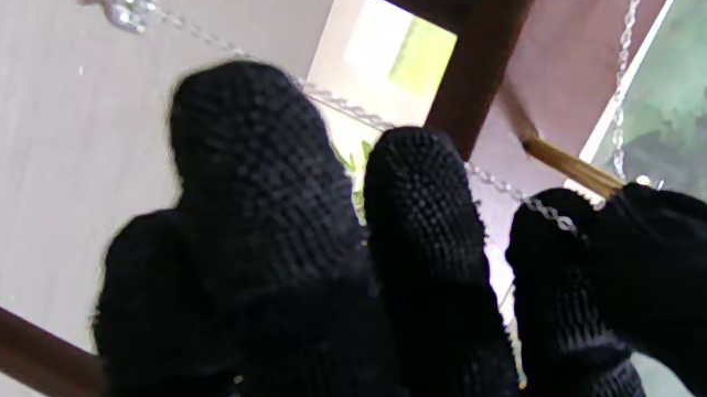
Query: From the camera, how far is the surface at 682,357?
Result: Roughly 69 mm from the viewpoint.
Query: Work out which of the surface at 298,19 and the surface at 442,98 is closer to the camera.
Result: That's the surface at 442,98.
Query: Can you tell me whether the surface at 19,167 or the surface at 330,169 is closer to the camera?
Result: The surface at 330,169 is in front.
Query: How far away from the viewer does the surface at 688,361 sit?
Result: Depth: 68 mm.
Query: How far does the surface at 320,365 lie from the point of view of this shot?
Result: The camera is 73 mm from the surface at 320,365.
